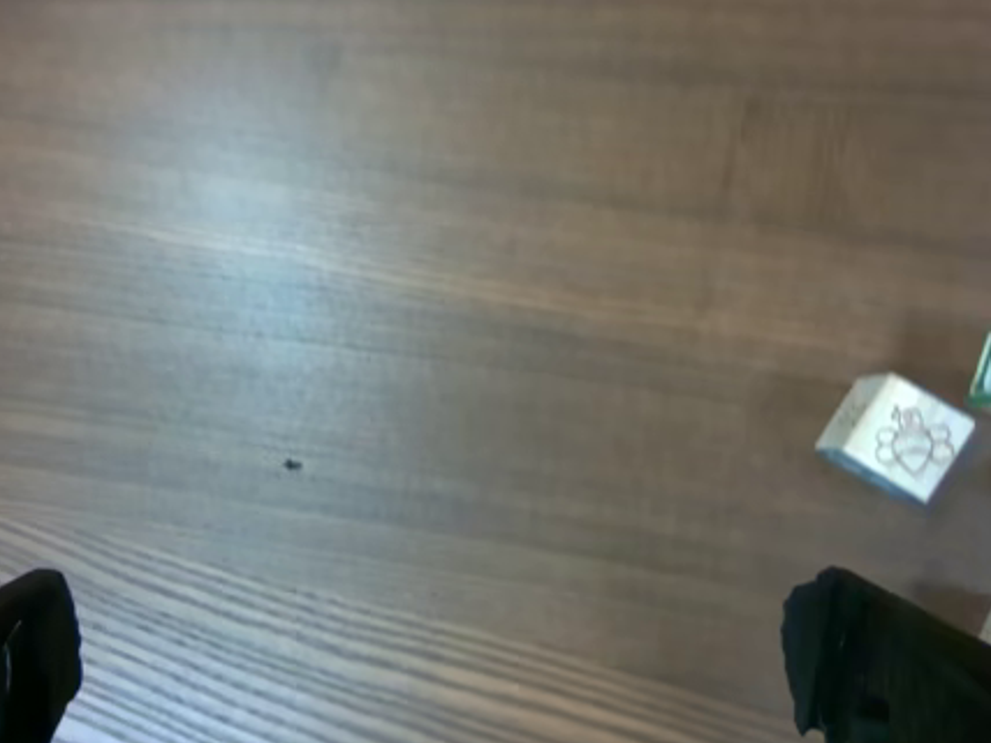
The gripper needs to line up with the cream cube at (x=894, y=436); what side-to-side move does that take? Measure in cm.
14.3 centimetres to the right
